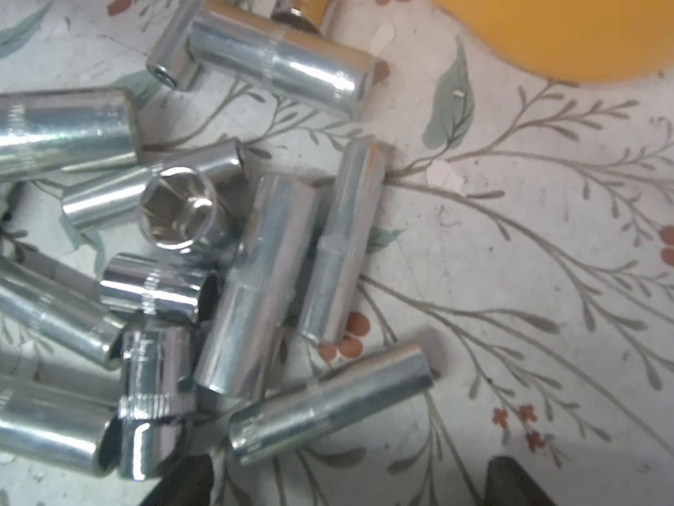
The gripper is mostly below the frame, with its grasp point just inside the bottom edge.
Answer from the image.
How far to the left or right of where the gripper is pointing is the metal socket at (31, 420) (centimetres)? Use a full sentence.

For the fingers to line up with the metal socket at (31, 420), the hand should shift 7.1 cm to the left.

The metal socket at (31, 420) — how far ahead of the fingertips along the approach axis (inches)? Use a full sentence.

The metal socket at (31, 420) lies ahead of the gripper tips, along the gripper axis, by 0.3 in.

